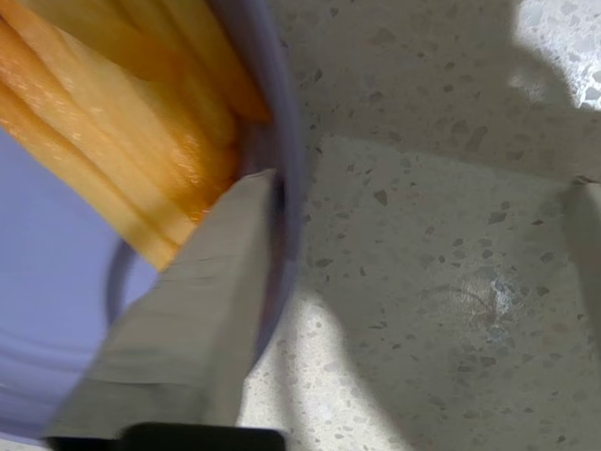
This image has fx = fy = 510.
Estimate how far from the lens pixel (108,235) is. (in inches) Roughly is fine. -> 7 in.
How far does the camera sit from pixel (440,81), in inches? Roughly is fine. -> 5 in.
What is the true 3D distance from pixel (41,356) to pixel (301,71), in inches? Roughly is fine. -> 5 in.
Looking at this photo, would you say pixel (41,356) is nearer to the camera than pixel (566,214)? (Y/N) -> N.
